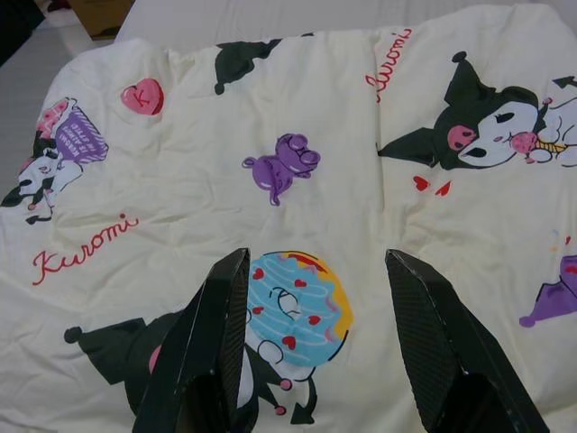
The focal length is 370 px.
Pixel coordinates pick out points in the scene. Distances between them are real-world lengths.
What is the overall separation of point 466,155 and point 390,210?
12.4 cm

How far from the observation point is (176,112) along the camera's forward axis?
0.581m

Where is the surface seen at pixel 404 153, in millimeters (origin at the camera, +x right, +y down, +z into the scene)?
(154, -87, 484)

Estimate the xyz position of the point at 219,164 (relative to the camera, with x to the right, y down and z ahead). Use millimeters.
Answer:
(-93, -78, 520)

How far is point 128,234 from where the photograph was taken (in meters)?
0.477

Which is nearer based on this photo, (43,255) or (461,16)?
(43,255)

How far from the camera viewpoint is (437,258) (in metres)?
0.401

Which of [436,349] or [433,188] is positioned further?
[433,188]

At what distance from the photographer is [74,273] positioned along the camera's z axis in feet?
1.492

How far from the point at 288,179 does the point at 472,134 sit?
9.60 inches

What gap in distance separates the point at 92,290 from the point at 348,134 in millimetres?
379

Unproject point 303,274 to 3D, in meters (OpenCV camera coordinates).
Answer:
(0.019, 0.060, 0.414)

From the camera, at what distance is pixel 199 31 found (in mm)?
775

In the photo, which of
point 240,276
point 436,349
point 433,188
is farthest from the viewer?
point 433,188

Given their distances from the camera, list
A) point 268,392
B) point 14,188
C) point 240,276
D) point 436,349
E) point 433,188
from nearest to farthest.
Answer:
point 436,349 → point 240,276 → point 268,392 → point 433,188 → point 14,188

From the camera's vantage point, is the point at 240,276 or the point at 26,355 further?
the point at 26,355

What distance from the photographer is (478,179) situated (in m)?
0.442

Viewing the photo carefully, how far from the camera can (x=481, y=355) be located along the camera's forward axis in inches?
2.79

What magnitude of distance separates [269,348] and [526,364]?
0.229 metres

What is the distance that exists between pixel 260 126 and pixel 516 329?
1.307ft

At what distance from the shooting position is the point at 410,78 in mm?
545

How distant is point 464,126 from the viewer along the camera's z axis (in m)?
0.484

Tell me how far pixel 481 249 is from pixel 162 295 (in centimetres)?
35.0
